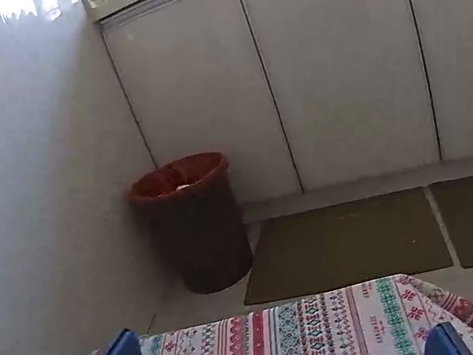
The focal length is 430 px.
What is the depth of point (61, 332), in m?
0.715
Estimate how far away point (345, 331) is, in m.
0.463
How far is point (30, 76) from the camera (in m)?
0.731
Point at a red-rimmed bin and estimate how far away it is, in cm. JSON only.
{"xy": [186, 203], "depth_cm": 93.4}
